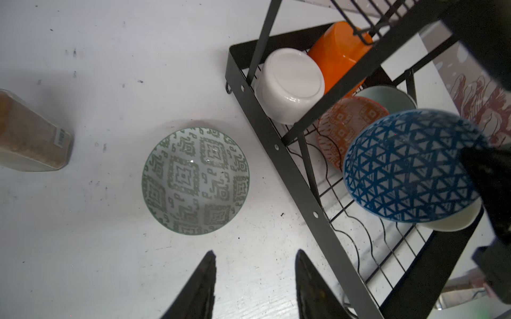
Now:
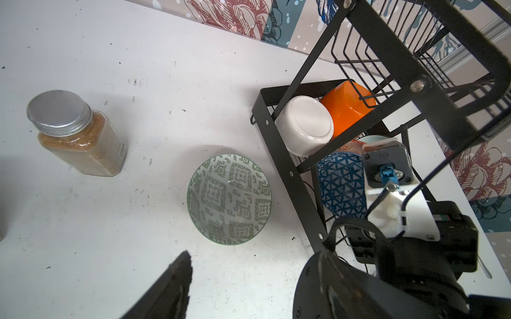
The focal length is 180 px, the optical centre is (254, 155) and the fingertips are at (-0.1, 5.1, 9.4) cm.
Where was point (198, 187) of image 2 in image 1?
[161, 171]
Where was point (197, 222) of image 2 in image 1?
[157, 213]
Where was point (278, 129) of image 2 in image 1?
[255, 95]
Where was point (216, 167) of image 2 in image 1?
[181, 145]
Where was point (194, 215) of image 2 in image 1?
[154, 204]
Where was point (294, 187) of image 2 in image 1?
[281, 161]
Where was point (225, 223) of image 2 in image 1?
[200, 207]
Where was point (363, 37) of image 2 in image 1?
out of view
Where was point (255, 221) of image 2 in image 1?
[233, 202]
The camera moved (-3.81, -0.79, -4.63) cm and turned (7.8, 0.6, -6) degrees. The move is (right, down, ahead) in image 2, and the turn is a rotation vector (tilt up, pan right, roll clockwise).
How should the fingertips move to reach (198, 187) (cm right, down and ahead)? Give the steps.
Same point in image 1: (161, 171)
Lens distortion: small
With the camera's turn undone = (161, 171) rotated by (-7.8, -0.6, 6) degrees = (154, 186)
Disparity in x = 154 - 198 = -44 px
Pixels from centre = 154 - 254 = -100 px
Depth = (focal length * move right - pixels from centre * move ahead) / disparity = (180 * (-3.81) - (-100) * (-4.63)) / (-44) = (-685.8 - 463) / (-44) = -1148.8 / (-44) = 26.1 cm
Right of the camera ~ -8.1 cm
Down from the camera ~ 4.3 cm
From the fingertips = (right, down, depth) - fingertips = (-8.1, 4.3, 26.1) - (-0.1, 5.1, 9.4) = (-8.0, -0.8, 16.7) cm
Would closing now pinch that exact spot? no
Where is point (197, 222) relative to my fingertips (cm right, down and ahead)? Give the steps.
Same point in image 1: (157, 213)
Lens distortion: small
With the camera's turn undone = (157, 213) rotated by (-7.8, -0.6, 6) degrees = (142, 230)
Disparity in x = 142 - 197 = -55 px
Pixels from centre = 142 - 254 = -112 px
Depth = (focal length * move right - pixels from centre * move ahead) / disparity = (180 * (-3.81) - (-112) * (-4.63)) / (-55) = (-685.8 - 518.56) / (-55) = -1204.36 / (-55) = 21.9 cm
Right of the camera ~ -7.0 cm
Down from the camera ~ 7.6 cm
From the fingertips = (right, down, depth) - fingertips = (-7.0, 7.6, 21.9) - (-0.1, 5.1, 9.4) = (-6.9, 2.5, 12.5) cm
Would closing now pinch that exact spot? no
